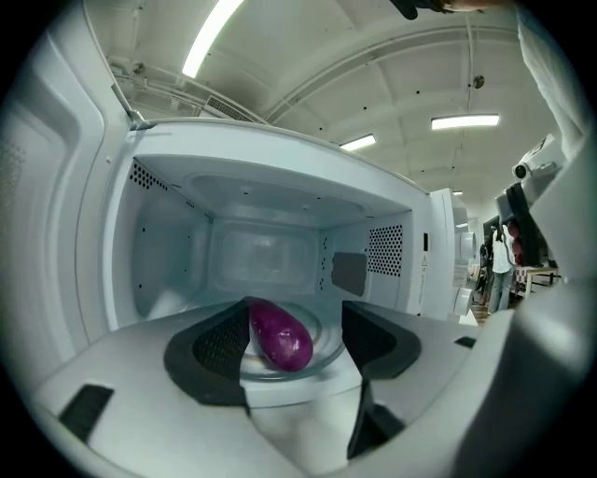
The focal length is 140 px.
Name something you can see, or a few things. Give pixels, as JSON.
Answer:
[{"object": "glass turntable", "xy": [326, 330]}, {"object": "eggplant", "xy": [281, 339]}]

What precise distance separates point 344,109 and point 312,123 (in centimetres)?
74.0

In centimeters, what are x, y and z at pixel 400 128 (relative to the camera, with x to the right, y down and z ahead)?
(219.5, -234.1, 218.9)

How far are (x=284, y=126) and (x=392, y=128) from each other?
2369mm

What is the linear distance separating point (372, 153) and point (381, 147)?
0.316 meters

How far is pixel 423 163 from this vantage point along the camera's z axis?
3.073 metres

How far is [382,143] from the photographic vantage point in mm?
2776

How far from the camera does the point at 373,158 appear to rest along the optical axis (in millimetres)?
3407

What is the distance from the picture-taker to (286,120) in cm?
245.2

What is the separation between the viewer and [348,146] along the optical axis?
2.200 meters

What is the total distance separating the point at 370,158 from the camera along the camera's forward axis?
3414mm

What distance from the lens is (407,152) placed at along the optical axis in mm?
2858

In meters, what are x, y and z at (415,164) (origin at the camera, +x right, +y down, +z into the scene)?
(3.484, -2.151, 3.221)

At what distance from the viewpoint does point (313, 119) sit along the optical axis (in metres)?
2.407
